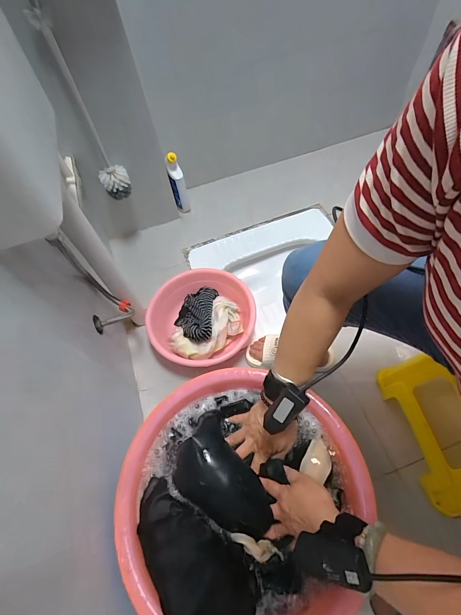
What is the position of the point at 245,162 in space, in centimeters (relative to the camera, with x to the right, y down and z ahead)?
(5.8, -56.7, 116.4)

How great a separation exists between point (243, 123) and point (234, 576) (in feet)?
3.617

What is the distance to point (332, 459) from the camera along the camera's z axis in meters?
0.441

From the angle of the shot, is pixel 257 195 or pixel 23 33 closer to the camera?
pixel 23 33

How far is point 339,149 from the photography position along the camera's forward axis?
126.6cm

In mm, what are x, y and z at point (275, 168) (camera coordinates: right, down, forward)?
(190, -581, 1240)

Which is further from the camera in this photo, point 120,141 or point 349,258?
point 120,141

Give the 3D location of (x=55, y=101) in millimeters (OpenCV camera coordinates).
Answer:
(-429, -505, 727)

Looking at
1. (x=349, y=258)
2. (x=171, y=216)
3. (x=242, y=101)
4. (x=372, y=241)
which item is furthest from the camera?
(x=171, y=216)

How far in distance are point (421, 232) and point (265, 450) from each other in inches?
14.77

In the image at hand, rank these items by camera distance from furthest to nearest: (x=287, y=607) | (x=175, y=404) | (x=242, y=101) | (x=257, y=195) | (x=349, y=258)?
(x=257, y=195) > (x=242, y=101) > (x=175, y=404) > (x=287, y=607) > (x=349, y=258)

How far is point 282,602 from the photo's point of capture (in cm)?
37.0

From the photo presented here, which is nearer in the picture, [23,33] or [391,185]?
[391,185]

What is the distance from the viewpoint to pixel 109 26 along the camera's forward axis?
0.713 metres

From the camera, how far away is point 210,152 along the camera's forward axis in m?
1.054

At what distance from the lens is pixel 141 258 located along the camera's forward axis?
123.0 cm

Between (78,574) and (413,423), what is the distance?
0.725m

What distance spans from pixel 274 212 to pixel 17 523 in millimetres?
1307

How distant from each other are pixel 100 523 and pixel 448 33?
5.535 feet

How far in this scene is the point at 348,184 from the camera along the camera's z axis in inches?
53.13

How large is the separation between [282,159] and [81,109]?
30.08 inches

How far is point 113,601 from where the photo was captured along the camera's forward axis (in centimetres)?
51.9

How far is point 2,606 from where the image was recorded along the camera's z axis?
1.518ft
